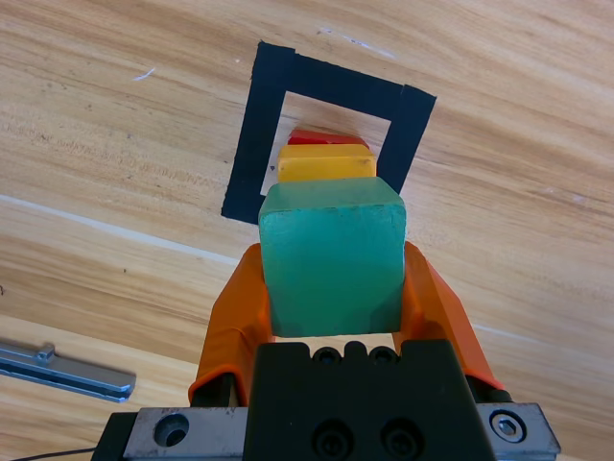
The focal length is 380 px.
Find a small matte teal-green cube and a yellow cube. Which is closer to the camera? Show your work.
Small matte teal-green cube: pixel (331, 234), depth ≈ 11.1 cm
Yellow cube: pixel (301, 162), depth ≈ 14.9 cm
Compare the depths: 11.1 < 14.9
Answer: small matte teal-green cube
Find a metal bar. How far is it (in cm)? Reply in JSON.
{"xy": [41, 367], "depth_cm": 26.5}
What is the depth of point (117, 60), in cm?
20.9
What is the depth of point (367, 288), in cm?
11.7
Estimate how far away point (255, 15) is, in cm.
20.0
